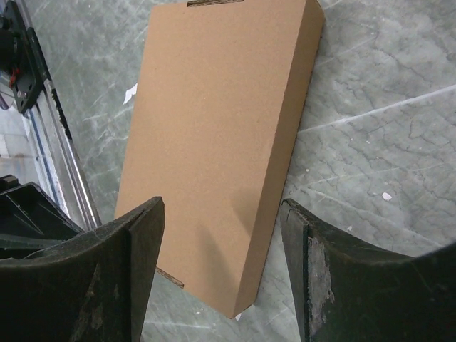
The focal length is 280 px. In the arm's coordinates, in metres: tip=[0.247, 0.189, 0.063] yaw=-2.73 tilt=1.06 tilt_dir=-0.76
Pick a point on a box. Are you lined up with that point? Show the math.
Box: at (226, 67)
Going straight down, the gripper lands at: (249, 198)
Offset right in the picture ~ -0.016 m
Offset up in the picture ~ 0.083 m
Picture right, in the arm's axes = (cos(yaw), sin(yaw)) = (cos(-2.73), sin(-2.73)) = (-0.916, -0.400)
Picture up, in the arm's axes = (-sin(yaw), cos(yaw)) = (0.400, -0.916)
Move = offset right * picture right + offset up * picture up = -0.016 * (-0.916, -0.400) + 0.083 * (0.400, -0.916) = (0.048, -0.070) m
New position = tip + move = (0.247, 0.189) + (0.048, -0.070) = (0.295, 0.119) m
Length of the move = sqrt(0.048**2 + (-0.070)**2) = 0.085 m
Lined up (within 0.02 m)? 0.085 >= 0.02, so no
